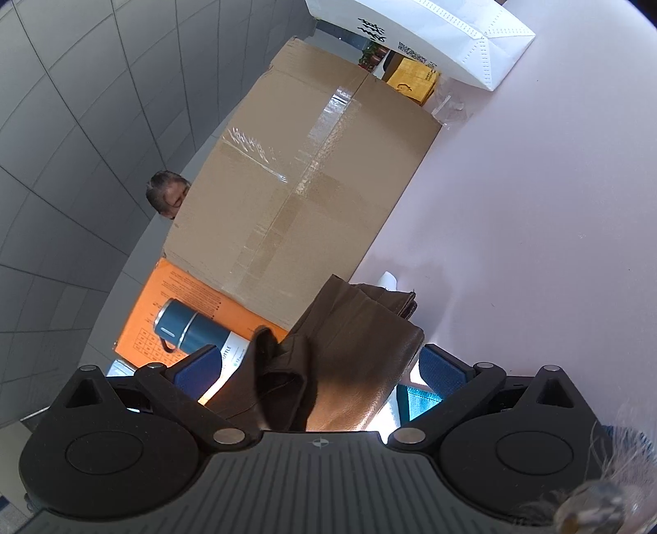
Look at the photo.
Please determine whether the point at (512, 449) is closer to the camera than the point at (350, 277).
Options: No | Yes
Yes
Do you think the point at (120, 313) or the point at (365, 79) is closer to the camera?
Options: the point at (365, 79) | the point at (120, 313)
the point at (365, 79)
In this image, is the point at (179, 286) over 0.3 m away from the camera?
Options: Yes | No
Yes
